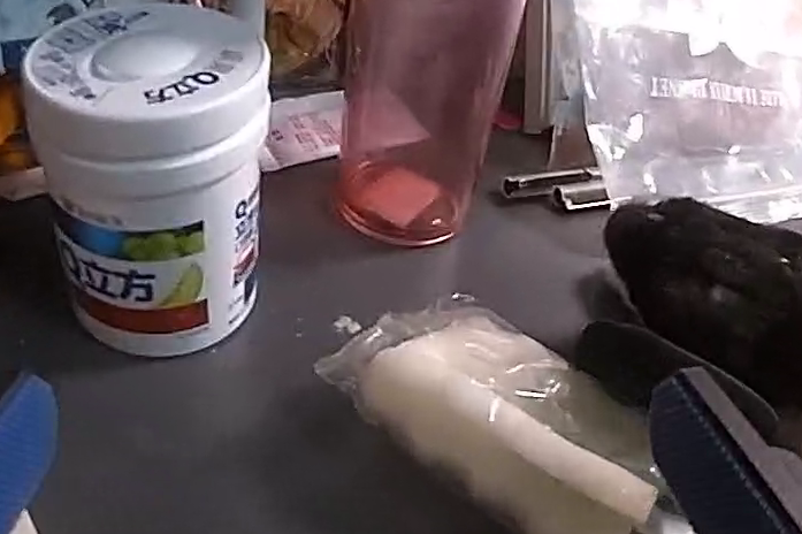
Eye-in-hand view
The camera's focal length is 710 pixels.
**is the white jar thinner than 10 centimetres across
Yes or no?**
yes

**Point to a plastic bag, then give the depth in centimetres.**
column 508, row 439, 17 centimetres

